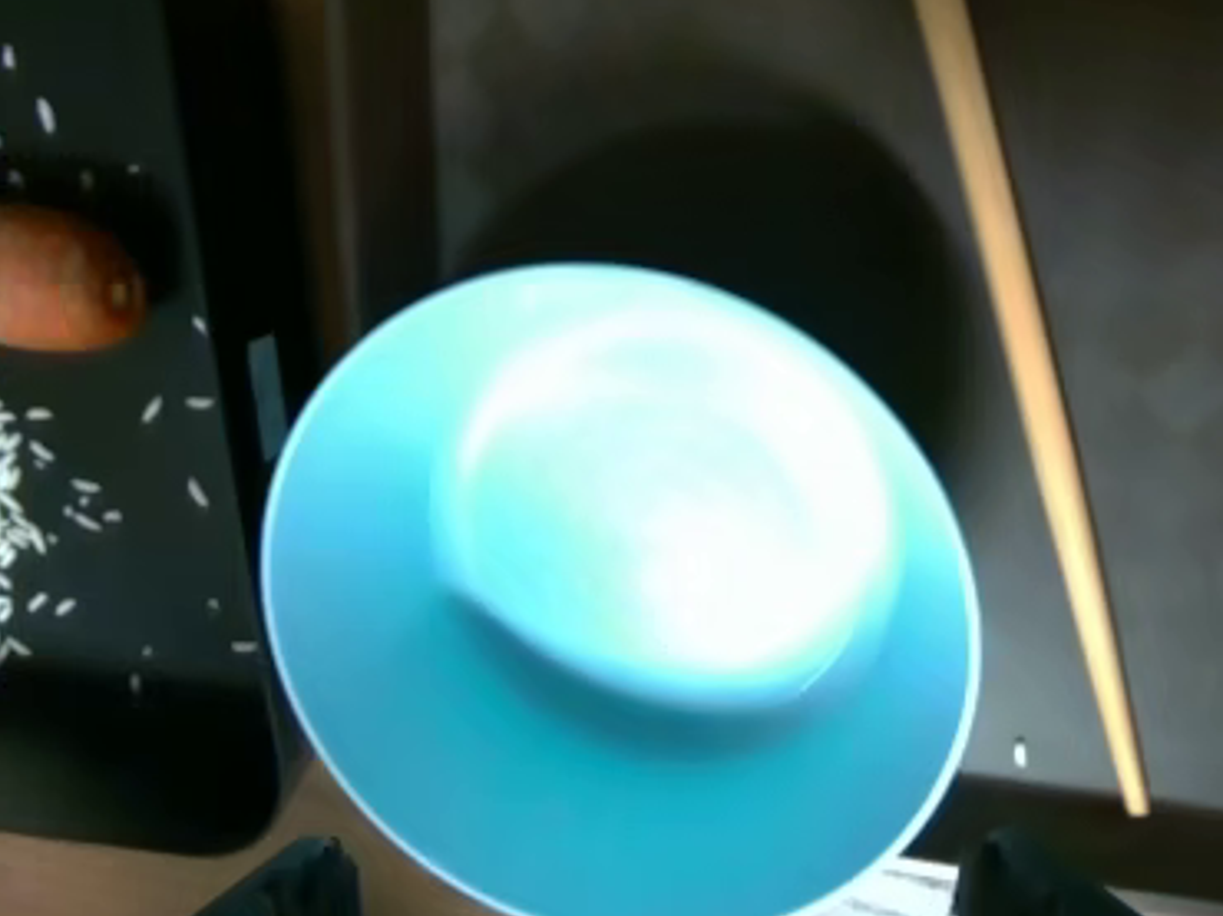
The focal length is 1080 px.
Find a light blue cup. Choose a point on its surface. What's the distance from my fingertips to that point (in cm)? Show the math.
Where the fingertips would meet: at (638, 891), depth ≈ 9.5 cm
Light blue cup: at (623, 610), depth ≈ 22.0 cm
Forward = object depth - fingertip depth = 22.0 - 9.5 = 12.5 cm
Right of the fingertips ≈ -0.4 cm
Down from the fingertips ≈ -1.3 cm
Distance = √(forward² + right² + down²) = √(12.5² + (-0.4)² + (-1.3)²) = 12.6 cm
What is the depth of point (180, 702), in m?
0.256
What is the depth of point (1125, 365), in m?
0.184
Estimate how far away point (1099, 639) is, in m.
0.200
